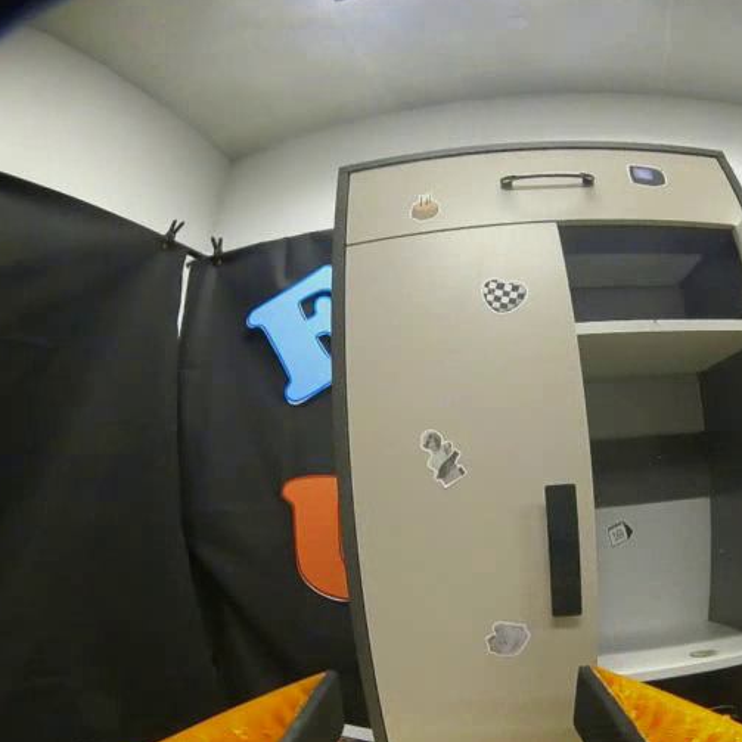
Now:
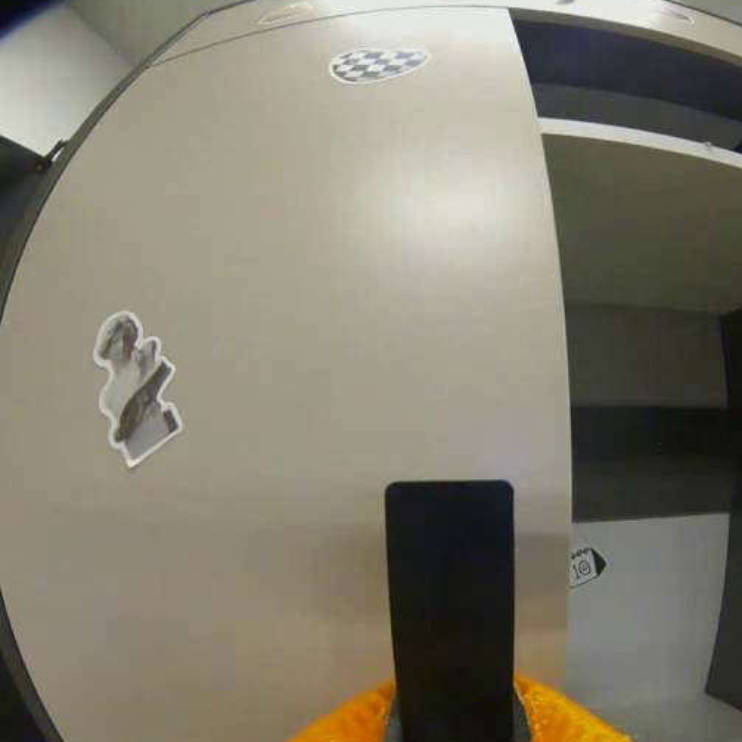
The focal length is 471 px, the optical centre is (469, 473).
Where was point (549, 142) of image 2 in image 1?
[580, 338]
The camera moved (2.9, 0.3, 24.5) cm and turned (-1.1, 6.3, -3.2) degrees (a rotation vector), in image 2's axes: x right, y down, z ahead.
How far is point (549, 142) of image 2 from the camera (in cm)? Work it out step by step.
Match in image 1: (580, 338)
Lens distortion: too large to triangulate
Depth by eye ≈ 13.1 cm
